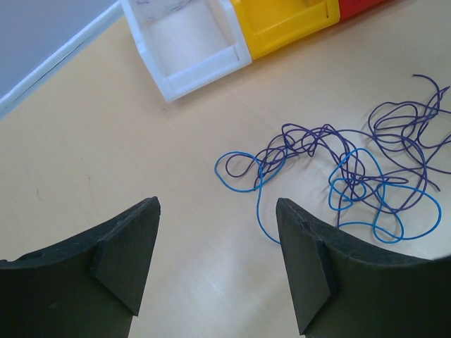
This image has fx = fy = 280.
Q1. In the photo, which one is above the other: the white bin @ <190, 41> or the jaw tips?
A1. The white bin @ <190, 41>.

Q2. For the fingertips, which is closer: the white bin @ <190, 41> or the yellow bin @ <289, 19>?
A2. The yellow bin.

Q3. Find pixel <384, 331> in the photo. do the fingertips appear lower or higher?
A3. Higher.

